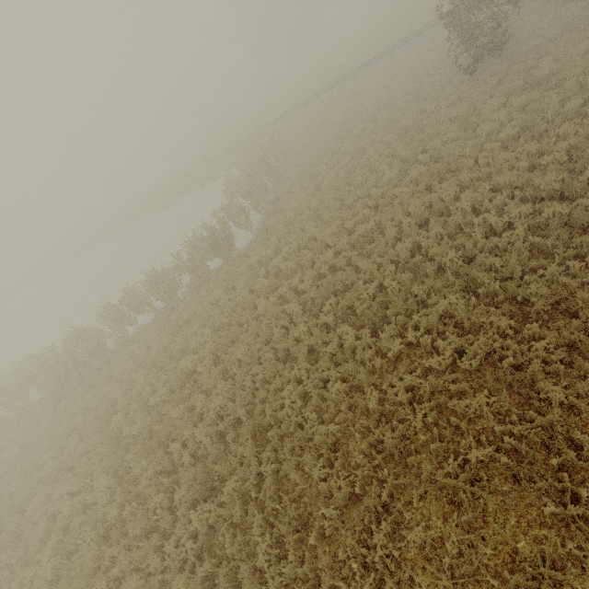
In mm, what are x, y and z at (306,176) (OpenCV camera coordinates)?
(718, -7379, 18375)

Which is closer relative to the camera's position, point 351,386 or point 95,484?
point 351,386

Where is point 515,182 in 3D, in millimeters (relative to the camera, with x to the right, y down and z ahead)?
(6940, -3506, 9234)

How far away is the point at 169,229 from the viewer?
2959 centimetres

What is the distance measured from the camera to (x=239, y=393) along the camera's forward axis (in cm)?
956

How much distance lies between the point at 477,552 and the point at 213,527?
577 cm

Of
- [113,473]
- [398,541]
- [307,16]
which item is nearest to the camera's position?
[398,541]

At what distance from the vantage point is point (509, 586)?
439 cm

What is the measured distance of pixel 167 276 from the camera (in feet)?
56.5

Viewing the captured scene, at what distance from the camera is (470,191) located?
9906 mm

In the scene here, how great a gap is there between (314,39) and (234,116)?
18675 mm

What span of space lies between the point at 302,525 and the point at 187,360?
7182 millimetres

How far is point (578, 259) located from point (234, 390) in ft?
32.1

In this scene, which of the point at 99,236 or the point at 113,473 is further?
the point at 99,236

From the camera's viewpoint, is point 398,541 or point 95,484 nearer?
point 398,541

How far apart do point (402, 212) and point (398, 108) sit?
10.1 meters

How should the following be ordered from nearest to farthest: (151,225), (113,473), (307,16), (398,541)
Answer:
(398,541), (113,473), (151,225), (307,16)

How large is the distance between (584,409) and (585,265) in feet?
11.8

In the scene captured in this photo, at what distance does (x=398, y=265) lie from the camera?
9945mm

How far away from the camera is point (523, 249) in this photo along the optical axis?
7488mm
